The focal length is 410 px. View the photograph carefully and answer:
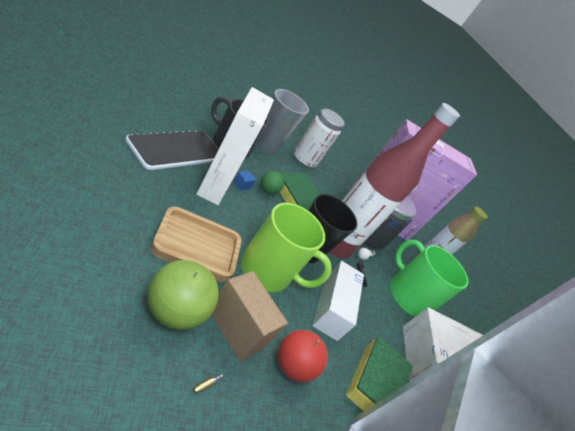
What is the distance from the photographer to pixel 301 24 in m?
1.605

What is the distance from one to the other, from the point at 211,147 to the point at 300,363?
16.90 inches

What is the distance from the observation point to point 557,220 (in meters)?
1.506

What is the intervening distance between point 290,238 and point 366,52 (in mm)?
1454

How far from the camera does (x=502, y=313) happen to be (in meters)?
0.872

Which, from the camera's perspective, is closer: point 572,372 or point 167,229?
point 572,372

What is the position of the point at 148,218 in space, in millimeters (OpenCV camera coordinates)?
(-195, 5, 576)

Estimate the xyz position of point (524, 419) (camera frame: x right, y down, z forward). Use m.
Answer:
(0.198, 0.170, 0.343)

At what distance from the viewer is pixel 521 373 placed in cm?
36.0

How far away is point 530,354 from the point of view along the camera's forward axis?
1.148 ft

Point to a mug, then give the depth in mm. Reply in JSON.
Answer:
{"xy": [283, 254], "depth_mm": 542}

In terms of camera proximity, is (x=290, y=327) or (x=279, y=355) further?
(x=290, y=327)

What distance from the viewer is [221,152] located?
1.978 feet

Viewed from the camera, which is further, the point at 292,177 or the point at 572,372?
the point at 292,177

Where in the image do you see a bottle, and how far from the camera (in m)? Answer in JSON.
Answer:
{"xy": [391, 179], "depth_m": 0.616}

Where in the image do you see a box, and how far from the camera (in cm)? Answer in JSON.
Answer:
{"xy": [339, 302], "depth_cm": 58.0}

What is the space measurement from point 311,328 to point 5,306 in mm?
369

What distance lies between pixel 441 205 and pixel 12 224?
712 mm

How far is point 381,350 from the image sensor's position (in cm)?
58.1

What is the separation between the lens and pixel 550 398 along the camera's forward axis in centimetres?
35.4
